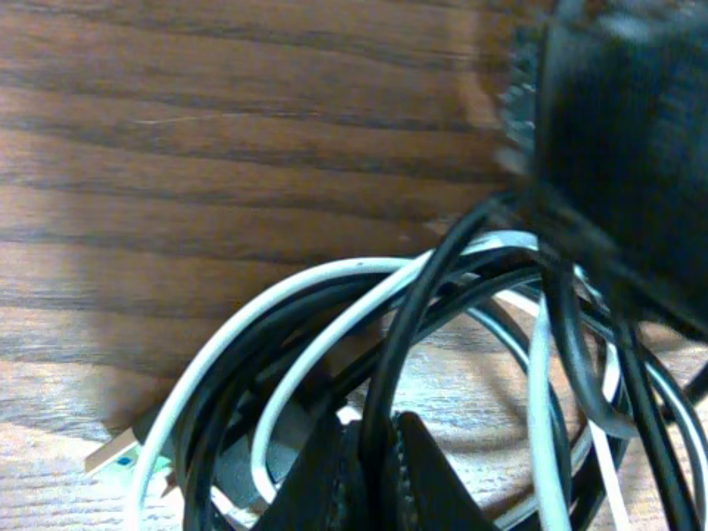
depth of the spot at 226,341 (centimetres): 9
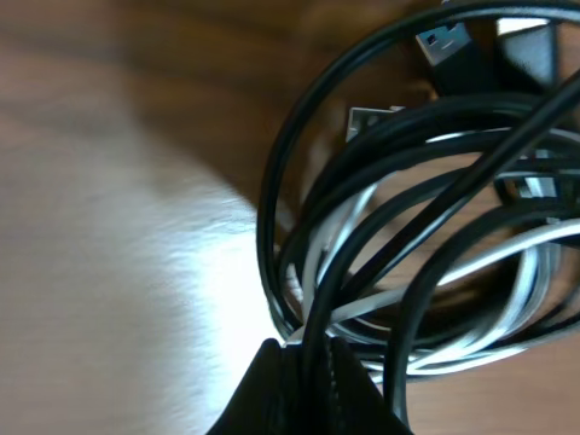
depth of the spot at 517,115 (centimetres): 10
